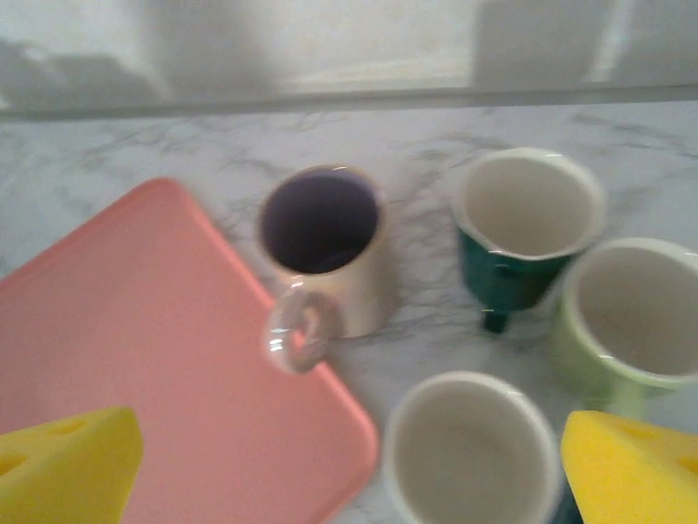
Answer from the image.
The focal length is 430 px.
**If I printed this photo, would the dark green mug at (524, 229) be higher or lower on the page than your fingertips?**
In the photo, the dark green mug at (524, 229) appears higher than the fingertips.

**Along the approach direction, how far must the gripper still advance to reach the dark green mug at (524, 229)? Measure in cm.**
Roughly 20.6 cm.

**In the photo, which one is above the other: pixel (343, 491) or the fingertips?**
In the photo, the fingertips are above pixel (343, 491).

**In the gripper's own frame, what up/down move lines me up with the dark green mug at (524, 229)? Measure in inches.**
It's 1.1 in down in the gripper's frame.

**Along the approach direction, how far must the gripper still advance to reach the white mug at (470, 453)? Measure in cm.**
Roughly 14.0 cm.

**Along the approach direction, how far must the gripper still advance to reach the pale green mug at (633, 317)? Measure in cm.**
Roughly 17.1 cm.

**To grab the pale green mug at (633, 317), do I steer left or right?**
For the pale green mug at (633, 317), it's right.

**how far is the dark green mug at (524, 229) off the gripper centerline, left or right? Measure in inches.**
4.6 in right or so.

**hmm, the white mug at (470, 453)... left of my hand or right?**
My answer: right.

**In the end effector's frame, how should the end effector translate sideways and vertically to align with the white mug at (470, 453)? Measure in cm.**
You'd move 8.0 cm right and 16.4 cm down.

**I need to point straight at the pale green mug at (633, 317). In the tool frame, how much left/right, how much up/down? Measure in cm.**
It's 18.3 cm right and 7.5 cm down.

